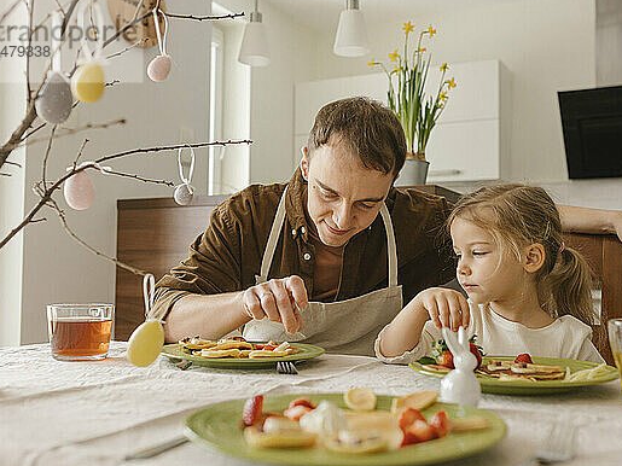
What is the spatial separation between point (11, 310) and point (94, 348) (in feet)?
3.85

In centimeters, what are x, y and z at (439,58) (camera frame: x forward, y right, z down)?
(481, 88, -120)

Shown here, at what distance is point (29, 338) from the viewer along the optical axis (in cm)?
213

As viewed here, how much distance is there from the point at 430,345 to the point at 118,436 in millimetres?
693

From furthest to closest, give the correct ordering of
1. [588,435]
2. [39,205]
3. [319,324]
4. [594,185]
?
[594,185] > [319,324] > [39,205] > [588,435]

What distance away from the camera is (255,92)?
14.9 feet

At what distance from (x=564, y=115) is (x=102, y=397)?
3.86 metres

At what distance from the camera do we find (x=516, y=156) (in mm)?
4552

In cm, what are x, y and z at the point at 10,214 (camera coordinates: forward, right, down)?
(213, -91, -6)

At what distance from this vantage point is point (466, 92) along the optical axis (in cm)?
438

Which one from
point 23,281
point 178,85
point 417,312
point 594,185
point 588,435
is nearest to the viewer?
point 588,435

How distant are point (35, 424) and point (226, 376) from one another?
328mm

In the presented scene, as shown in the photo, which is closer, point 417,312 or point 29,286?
point 417,312

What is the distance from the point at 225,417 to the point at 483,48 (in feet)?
14.7

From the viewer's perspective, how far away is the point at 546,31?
454 cm

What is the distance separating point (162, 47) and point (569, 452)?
646mm

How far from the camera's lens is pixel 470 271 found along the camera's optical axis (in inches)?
53.9

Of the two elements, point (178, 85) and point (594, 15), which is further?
point (594, 15)

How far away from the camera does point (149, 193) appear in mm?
2682

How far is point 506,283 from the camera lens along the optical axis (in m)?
1.36

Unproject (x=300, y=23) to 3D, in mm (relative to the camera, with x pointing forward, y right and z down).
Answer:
(5093, -78, -1519)

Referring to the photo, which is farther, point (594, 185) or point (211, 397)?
point (594, 185)

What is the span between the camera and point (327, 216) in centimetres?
144
